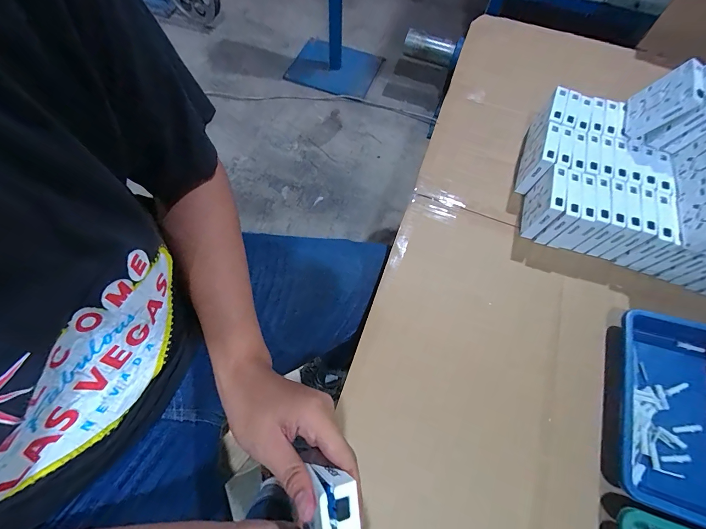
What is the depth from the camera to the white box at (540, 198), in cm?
52.0
